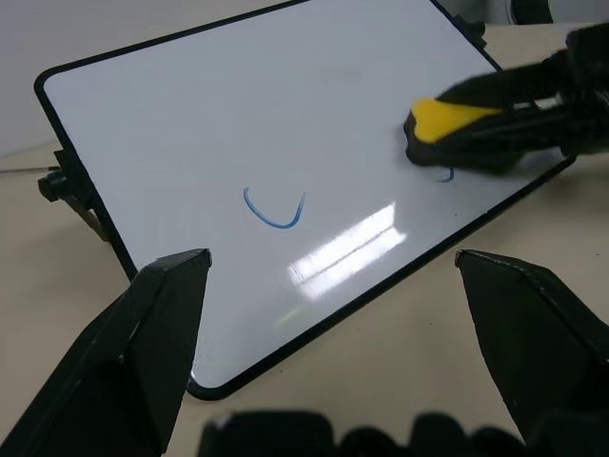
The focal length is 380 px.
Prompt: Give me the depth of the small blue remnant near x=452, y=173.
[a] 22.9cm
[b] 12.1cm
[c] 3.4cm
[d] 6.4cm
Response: a

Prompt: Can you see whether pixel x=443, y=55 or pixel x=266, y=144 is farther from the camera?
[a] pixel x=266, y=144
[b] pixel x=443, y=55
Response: b

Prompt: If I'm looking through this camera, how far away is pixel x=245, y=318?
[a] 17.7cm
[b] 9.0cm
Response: a

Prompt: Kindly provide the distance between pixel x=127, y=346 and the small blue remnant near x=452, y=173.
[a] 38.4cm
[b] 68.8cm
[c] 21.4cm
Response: c

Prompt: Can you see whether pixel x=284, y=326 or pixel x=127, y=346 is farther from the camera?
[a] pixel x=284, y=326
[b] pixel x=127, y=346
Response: a

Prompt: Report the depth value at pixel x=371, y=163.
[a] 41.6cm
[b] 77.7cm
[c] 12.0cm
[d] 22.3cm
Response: d

